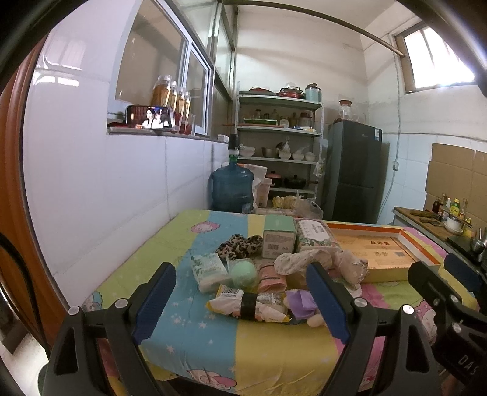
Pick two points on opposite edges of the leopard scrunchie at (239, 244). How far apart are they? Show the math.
Real size ≈ 9.5 cm
Edge pixels: (217, 247), (262, 247)
Size in pixels = 262 − 217 = 45 px
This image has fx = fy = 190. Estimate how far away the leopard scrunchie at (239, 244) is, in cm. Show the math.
Distance = focal length × real size ÷ size in pixels = 190 × 9.5 ÷ 45 = 40.1 cm
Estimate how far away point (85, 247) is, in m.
0.226
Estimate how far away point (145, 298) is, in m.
0.074
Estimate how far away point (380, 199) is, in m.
1.909
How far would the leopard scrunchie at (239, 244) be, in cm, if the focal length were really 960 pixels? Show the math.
Distance = focal length × real size ÷ size in pixels = 960 × 9.5 ÷ 45 = 202.7 cm
